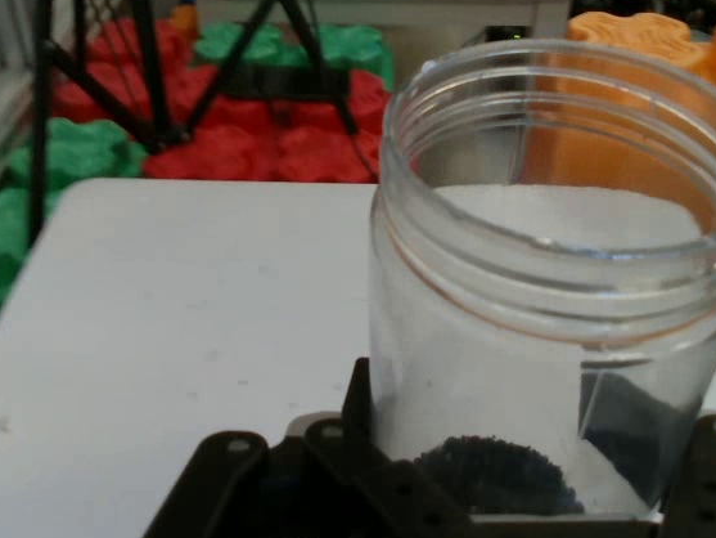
Prompt: Let me know the depth of the spot at (248,53). In m, please.
Response: 1.106 m

Prompt: Of the spot at (13,43) and the spot at (147,471), which is a longer way from the camera?
Response: The spot at (13,43)

Prompt: Please tell me the depth of the spot at (26,26) as seen from the camera. In m, please.
Response: 0.967 m

Prompt: Estimate the distance between the camera and the spot at (360,204). In m, please.
Response: 0.729 m

Prompt: What is the direct line distance between the spot at (26,26) and the spot at (86,250) (m)?
Response: 0.454 m

Prompt: How far away does the spot at (166,268) sit from the point where this was shot (m)?
Response: 0.652 m

